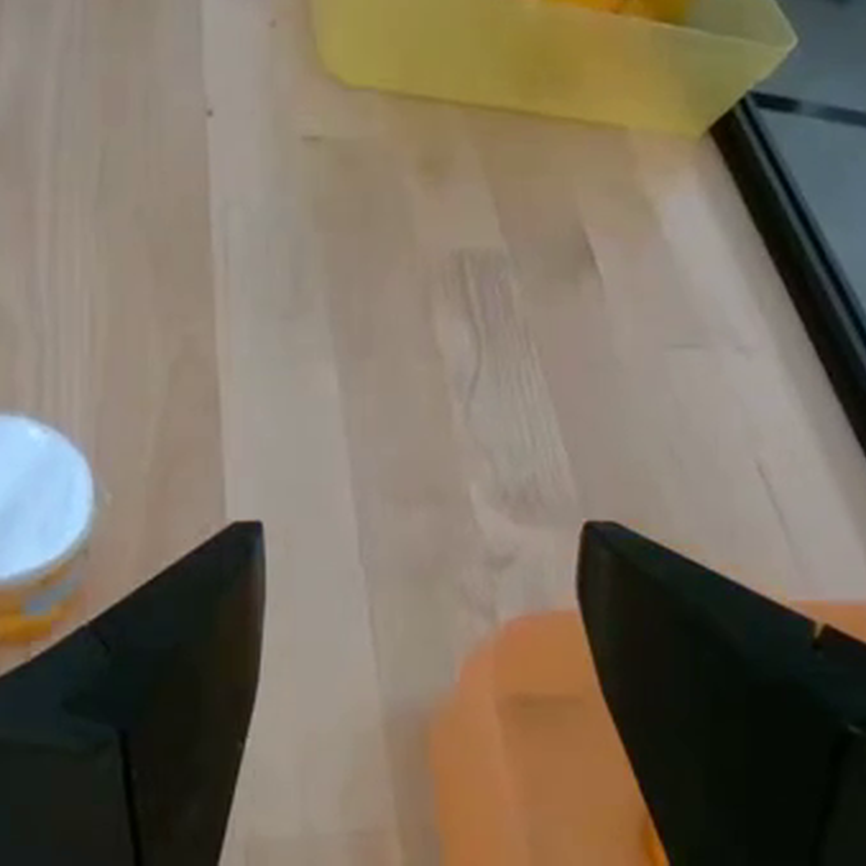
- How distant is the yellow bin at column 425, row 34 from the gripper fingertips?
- 35.6 centimetres in a straight line.
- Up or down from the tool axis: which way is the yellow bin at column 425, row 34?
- Move the gripper up.
